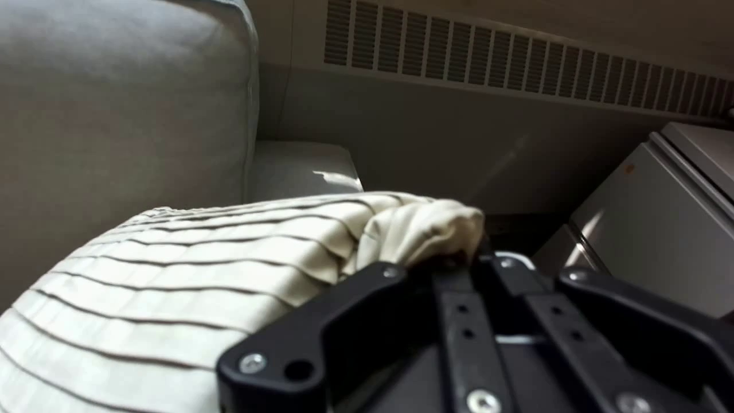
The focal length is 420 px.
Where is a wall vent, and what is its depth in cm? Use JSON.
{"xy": [459, 52], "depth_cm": 81.6}
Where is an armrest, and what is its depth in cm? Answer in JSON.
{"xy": [304, 163], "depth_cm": 75.3}
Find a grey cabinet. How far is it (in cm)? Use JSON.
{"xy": [659, 218], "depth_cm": 95.1}
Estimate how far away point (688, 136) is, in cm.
92.3
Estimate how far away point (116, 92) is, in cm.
39.7
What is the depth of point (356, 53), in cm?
73.7
